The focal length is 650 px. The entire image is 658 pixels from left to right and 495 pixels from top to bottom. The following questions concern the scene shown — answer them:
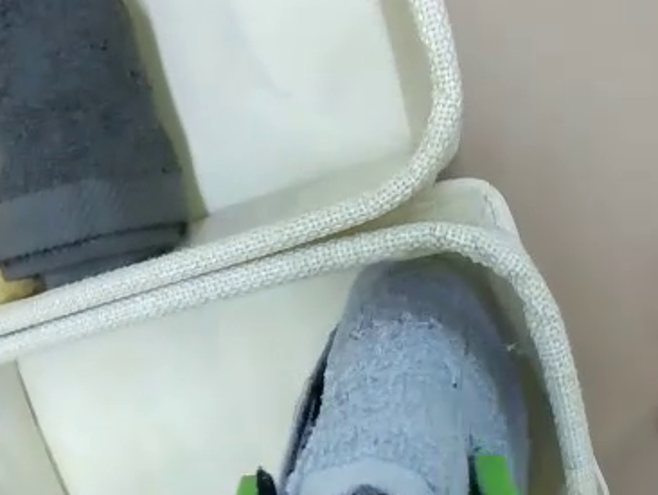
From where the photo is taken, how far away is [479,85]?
10.59 inches

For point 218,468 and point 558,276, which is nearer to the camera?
point 558,276

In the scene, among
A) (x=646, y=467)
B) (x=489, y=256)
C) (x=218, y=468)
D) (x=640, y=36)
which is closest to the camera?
(x=489, y=256)

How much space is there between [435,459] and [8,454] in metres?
0.274

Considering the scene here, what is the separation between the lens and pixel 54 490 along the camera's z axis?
1.055 ft

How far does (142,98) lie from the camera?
9.64 inches

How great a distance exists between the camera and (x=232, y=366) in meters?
0.306

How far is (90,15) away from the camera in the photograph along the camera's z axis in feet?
0.742

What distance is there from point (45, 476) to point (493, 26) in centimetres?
32.0

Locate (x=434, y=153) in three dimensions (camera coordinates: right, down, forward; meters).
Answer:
(0.023, -0.021, 0.144)

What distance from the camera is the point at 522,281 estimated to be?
14.5 centimetres

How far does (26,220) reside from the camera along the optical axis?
22.3cm

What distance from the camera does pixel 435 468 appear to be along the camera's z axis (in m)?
0.109

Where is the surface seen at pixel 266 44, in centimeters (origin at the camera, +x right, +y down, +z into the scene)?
(-2.6, -8.9, 27.6)

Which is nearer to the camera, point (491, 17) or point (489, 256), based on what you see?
point (489, 256)

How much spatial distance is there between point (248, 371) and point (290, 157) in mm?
103

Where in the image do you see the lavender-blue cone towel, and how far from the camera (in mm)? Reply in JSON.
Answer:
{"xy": [400, 404], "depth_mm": 123}
